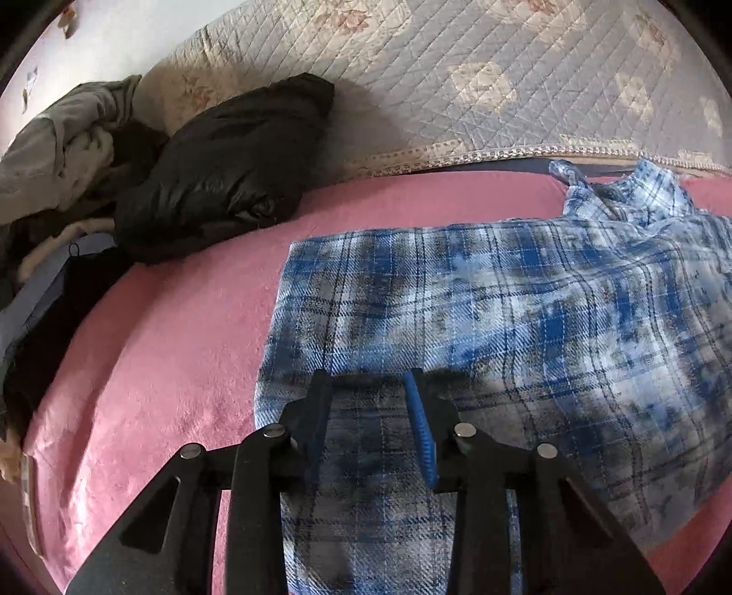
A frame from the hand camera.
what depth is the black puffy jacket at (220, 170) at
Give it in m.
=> Approx. 0.219 meters
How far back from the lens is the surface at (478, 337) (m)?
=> Approx. 0.127 meters
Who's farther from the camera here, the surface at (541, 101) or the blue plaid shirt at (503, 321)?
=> The surface at (541, 101)
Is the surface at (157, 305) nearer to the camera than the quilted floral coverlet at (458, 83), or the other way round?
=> The surface at (157, 305)
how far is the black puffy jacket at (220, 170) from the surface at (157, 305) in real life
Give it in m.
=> Approx. 0.144 meters
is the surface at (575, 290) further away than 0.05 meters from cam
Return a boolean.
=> True
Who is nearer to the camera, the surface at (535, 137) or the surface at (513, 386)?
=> The surface at (513, 386)
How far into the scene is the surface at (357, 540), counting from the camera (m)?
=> Approx. 0.083 meters
